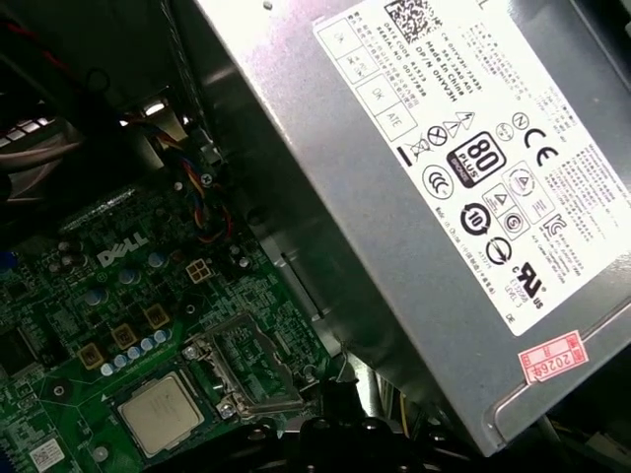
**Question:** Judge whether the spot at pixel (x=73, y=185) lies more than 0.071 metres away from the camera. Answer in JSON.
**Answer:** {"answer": true}

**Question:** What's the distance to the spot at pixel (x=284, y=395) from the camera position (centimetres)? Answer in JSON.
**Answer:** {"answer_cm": 20.9}

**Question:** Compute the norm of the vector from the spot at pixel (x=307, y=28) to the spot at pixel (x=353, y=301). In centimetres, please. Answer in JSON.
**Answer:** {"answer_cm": 7.0}

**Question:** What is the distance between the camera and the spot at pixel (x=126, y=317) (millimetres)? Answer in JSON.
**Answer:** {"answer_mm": 203}

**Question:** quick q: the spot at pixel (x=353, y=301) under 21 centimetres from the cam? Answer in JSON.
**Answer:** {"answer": true}

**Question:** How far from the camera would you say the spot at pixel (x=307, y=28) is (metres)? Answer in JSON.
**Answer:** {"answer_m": 0.081}

